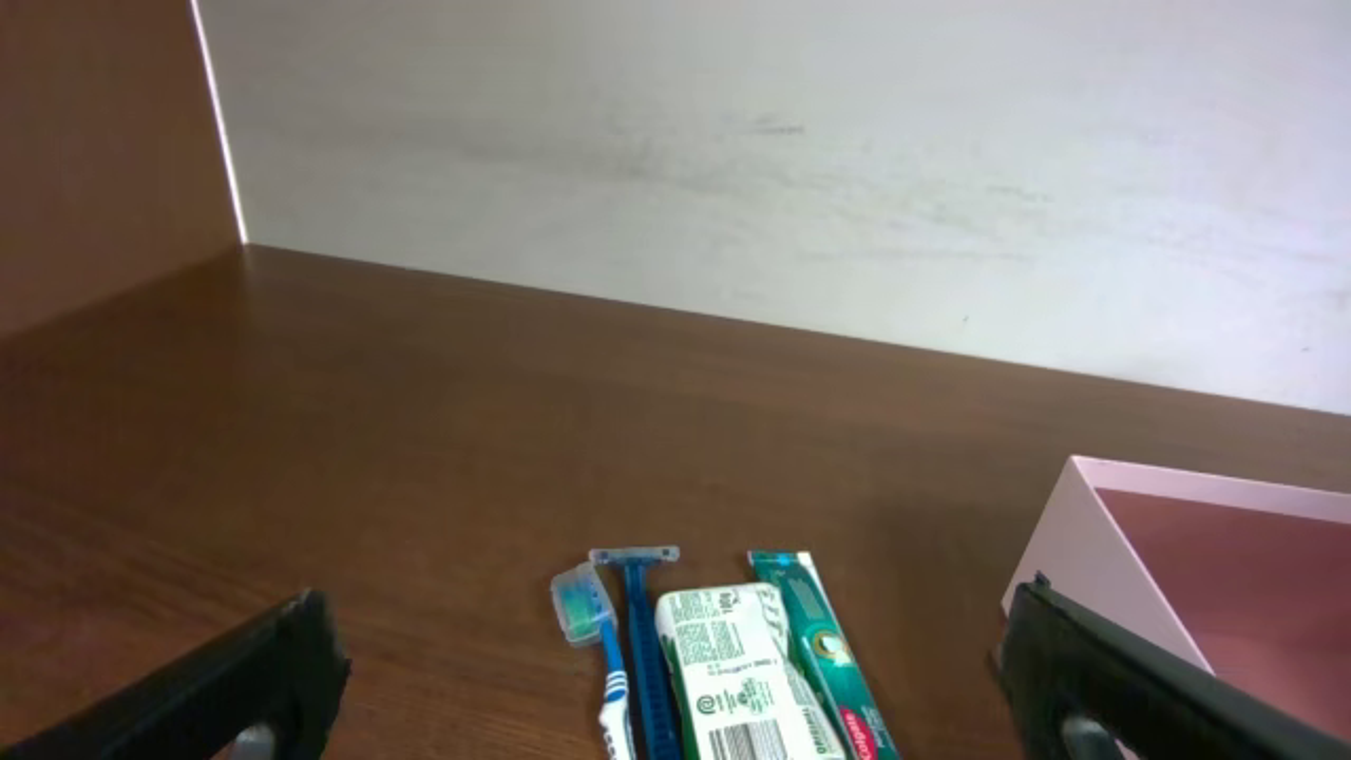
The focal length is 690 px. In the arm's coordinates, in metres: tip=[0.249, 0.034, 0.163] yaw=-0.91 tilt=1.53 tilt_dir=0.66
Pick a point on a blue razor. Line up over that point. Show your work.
Blue razor: pixel (636, 560)
Going straight down, the gripper lands: below the image
Gap right in the image ≈ -0.001 m
Gap up in the image ≈ 0.194 m
Image right, in the arm's axes = (cos(yaw), sin(yaw)) = (cos(-0.91), sin(-0.91)) = (0.614, -0.790)
Image up, in the arm's axes = (-sin(yaw), cos(yaw)) = (0.790, 0.614)
Move = gap right · image right + gap up · image up = -0.001 · (0.614, -0.790) + 0.194 · (0.790, 0.614) = (0.153, 0.120) m
New position = tip + move = (0.249, 0.034) + (0.153, 0.120) = (0.402, 0.154) m
Length of the move = √(0.153² + 0.120²) = 0.194 m
Lined up to begin with (within 0.02 m)? 0.194 ≥ 0.02, so no
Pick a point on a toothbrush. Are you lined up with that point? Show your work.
Toothbrush: pixel (583, 609)
Going straight down, the gripper lands: below the image
Gap right in the image ≈ -0.025 m
Gap up in the image ≈ 0.157 m
Image right, in the arm's axes = (cos(yaw), sin(yaw)) = (cos(-0.91), sin(-0.91)) = (0.614, -0.790)
Image up, in the arm's axes = (-sin(yaw), cos(yaw)) = (0.790, 0.614)
Move = gap right · image right + gap up · image up = -0.025 · (0.614, -0.790) + 0.157 · (0.790, 0.614) = (0.109, 0.116) m
New position = tip + move = (0.249, 0.034) + (0.109, 0.116) = (0.358, 0.150) m
Length of the move = √(0.109² + 0.116²) = 0.159 m
Lined up (within 0.02 m)? 0.159 ≥ 0.02, so no
